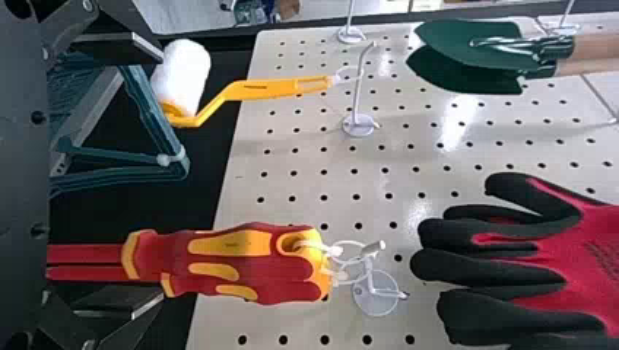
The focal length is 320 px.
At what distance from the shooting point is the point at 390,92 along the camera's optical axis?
370 millimetres

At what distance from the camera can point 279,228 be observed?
0.160 meters

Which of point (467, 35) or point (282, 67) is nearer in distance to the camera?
point (467, 35)

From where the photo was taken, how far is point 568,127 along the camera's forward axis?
319mm

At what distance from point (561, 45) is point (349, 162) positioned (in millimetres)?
196

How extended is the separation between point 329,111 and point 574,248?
0.249m

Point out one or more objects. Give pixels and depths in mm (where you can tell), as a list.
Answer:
- hook (365,271)
- screwdriver (232,263): 150 mm

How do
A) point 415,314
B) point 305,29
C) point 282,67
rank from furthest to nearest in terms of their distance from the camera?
point 305,29 > point 282,67 > point 415,314

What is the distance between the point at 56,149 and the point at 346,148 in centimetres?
25.6

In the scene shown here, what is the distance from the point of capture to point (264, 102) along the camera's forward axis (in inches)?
14.71

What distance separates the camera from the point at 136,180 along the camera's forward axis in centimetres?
24.7

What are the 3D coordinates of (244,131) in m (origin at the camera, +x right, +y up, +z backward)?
(-0.076, 0.045, -0.346)

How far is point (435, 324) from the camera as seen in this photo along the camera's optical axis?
0.219 metres

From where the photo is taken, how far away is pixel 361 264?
247 millimetres

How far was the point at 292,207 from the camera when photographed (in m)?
0.284

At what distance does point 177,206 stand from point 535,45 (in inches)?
13.56

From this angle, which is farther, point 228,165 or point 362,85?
point 362,85

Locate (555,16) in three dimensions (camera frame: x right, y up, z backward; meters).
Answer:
(0.344, 0.225, -0.450)
